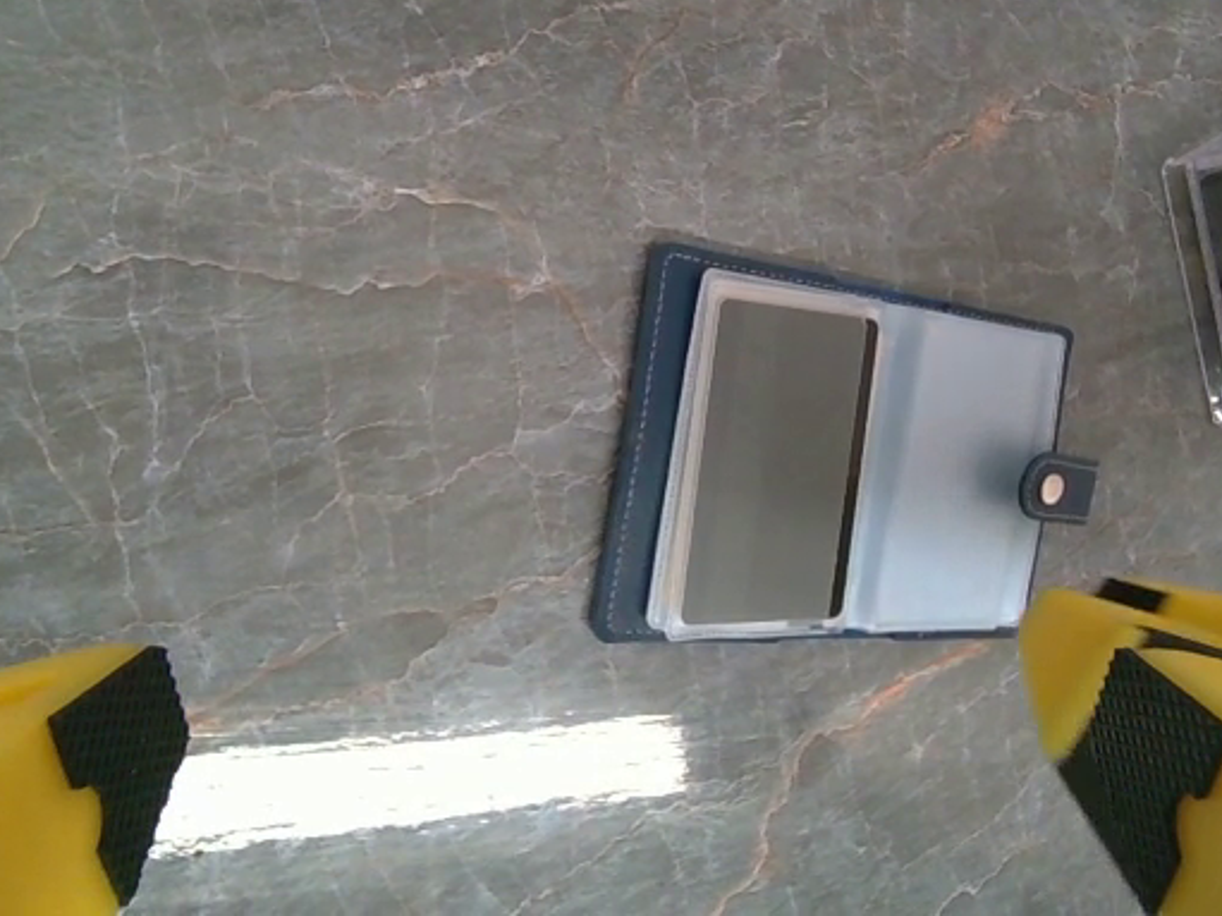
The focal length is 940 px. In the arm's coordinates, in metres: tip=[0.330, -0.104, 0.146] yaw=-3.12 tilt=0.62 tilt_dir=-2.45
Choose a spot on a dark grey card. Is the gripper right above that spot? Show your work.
Dark grey card: pixel (783, 443)
Going straight down, the gripper lands at: (349, 462)
Offset right in the image ≈ 0.111 m
Offset up in the image ≈ -0.004 m
Image right, in the arm's axes = (cos(yaw), sin(yaw)) = (cos(-3.12), sin(-3.12)) = (-1.000, -0.022)
Image up, in the arm's axes = (-sin(yaw), cos(yaw)) = (0.022, -1.000)
Move = offset right × image right + offset up × image up = 0.111 × (-1.000, -0.022) + (-0.004) × (0.022, -1.000) = (-0.111, 0.002) m
New position = tip + move = (0.330, -0.104) + (-0.111, 0.002) = (0.219, -0.102) m
Length of the move = √((-0.111)² + 0.002²) = 0.111 m
Lined up (within 0.02 m)? 0.111 ≥ 0.02, so no
